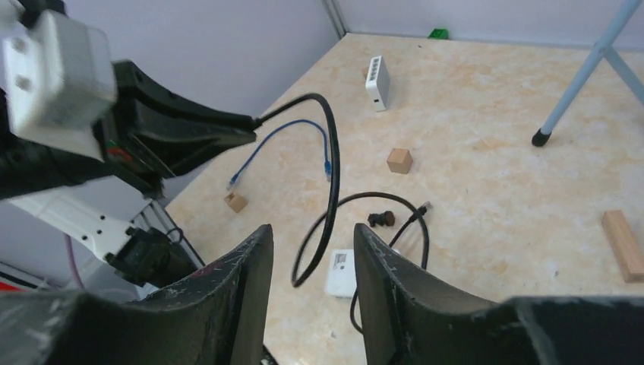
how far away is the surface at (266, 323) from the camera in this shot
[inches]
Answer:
It's 19 in away.
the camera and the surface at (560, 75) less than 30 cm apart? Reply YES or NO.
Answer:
NO.
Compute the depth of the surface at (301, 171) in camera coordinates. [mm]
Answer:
It's roughly 670 mm from the lens.
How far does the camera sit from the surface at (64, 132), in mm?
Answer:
Maybe 171 mm.
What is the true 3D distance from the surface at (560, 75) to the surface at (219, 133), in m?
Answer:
Best guess: 0.57 m.
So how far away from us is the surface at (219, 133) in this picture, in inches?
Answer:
Its depth is about 11 in.
